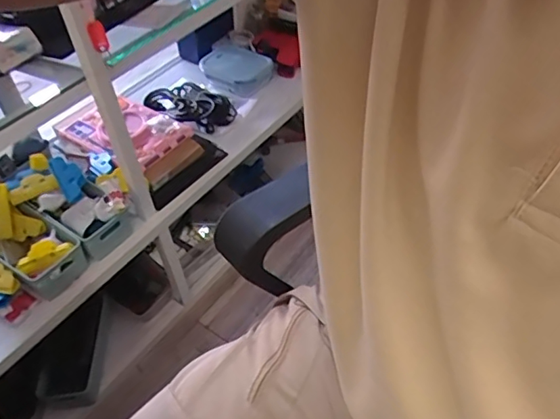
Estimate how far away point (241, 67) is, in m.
1.277
